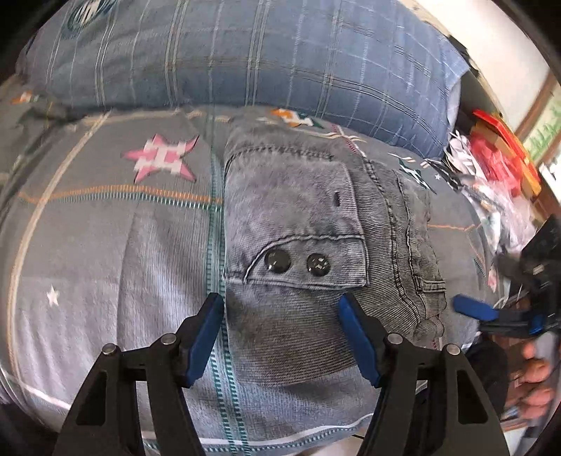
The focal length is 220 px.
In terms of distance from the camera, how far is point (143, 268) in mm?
144

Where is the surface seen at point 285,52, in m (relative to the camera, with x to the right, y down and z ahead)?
(0.013, -0.344, 0.299)

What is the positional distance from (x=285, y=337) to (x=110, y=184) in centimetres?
22.2

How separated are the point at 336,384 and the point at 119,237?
8.34 inches

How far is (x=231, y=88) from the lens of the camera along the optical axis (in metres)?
0.340

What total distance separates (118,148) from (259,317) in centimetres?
26.6

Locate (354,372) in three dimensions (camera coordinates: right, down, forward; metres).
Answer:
(0.059, 0.107, 0.136)

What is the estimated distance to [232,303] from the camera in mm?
130

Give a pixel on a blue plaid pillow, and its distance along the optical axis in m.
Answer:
[245, 56], 0.293 m

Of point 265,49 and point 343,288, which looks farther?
point 265,49

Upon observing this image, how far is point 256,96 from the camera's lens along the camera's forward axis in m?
0.363

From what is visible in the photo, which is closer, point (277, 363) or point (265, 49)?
point (277, 363)

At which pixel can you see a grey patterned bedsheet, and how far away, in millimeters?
(105, 225), 149 millimeters

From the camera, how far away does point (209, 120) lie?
28.9 cm

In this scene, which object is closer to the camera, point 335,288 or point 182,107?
point 335,288

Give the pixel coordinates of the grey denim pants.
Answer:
[309, 239]

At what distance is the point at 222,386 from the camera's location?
0.366 ft

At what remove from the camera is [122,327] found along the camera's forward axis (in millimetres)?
113

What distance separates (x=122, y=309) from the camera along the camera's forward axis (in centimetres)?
12.1

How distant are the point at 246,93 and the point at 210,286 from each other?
0.374 m
